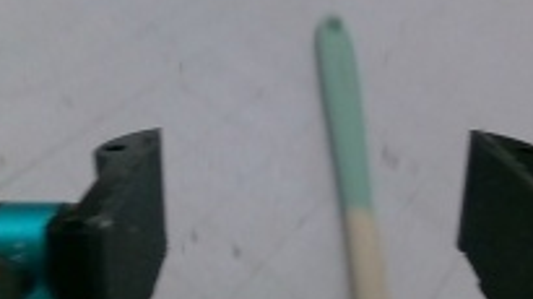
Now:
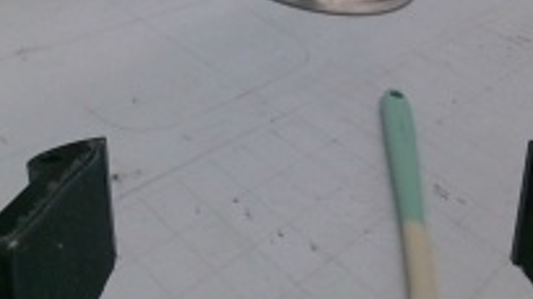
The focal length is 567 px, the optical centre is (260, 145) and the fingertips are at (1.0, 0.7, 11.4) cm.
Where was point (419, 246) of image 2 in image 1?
[366, 243]
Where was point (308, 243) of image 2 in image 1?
[229, 246]
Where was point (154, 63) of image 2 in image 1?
out of view
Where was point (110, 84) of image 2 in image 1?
out of view
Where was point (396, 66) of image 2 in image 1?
out of view
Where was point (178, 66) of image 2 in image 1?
out of view
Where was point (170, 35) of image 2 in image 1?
out of view
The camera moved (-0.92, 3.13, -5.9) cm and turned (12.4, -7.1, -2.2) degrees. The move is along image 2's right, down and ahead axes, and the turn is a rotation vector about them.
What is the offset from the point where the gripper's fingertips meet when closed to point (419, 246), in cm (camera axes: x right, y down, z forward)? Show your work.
In image 1: (366, 243)
Lens distortion: small
Corrected for the turn = (366, 243) rotated by (-12.4, 7.1, 2.2) degrees = (444, 388)
Shift in y = 388 - 246 = 142 px
Pixels from centre = 388 - 145 = 243 px
Depth = (focal length · move down - pixels from centre · move ahead) / shift = (567 · 3.13 - 243 · (-5.9)) / 142 = (1774.71 - (-1433.7)) / 142 = 3208.41 / 142 = 22.6 cm
Right of the camera = (x - centre x) · depth / focal length = (419 - 260) · 22.6 / 567 = 6.3 cm
Down from the camera = (y - centre y) · depth / focal length = (246 - 145) · 22.6 / 567 = 4.0 cm
Offset = (right, down, depth) - fingertips = (6.3, 4.0, 22.6) - (1.0, 0.7, 11.4) = (5.3, 3.3, 11.2) cm
Would closing now pinch that exact spot? no
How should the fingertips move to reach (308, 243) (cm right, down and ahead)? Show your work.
In image 1: (229, 246)
Lens distortion: small
Corrected for the turn = (229, 246) rotated by (-12.4, 7.1, 2.2) degrees = (293, 380)
Shift in y = 380 - 243 = 137 px
Pixels from centre = 380 - 145 = 235 px
Depth = (focal length · move down - pixels from centre · move ahead) / shift = (567 · 3.13 - 235 · (-5.9)) / 137 = (1774.71 - (-1386.5)) / 137 = 3161.21 / 137 = 23.1 cm
Right of the camera = (x - centre x) · depth / focal length = (308 - 260) · 23.1 / 567 = 2.0 cm
Down from the camera = (y - centre y) · depth / focal length = (243 - 145) · 23.1 / 567 = 4.0 cm
Offset = (right, down, depth) - fingertips = (2.0, 4.0, 23.1) - (1.0, 0.7, 11.4) = (1.0, 3.3, 11.7) cm
Would closing now pinch that exact spot? no
